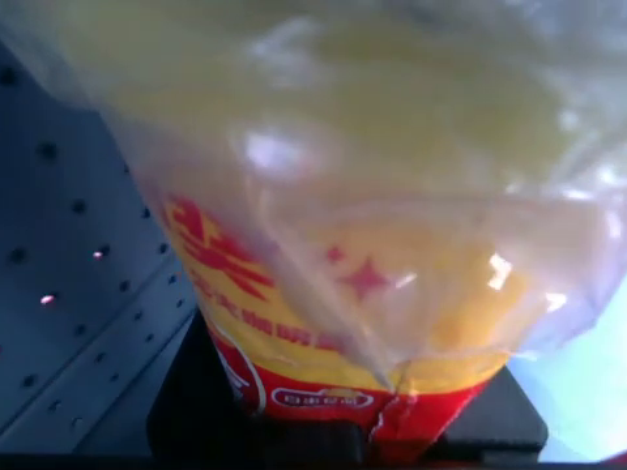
So how far away from us is the point at (107, 189) in this picture? approx. 0.157 m
what is distance of the point at (133, 364) to the camera approx. 0.219 m
Between the point at (43, 276) and the point at (107, 189), how far is it? approx. 0.038 m
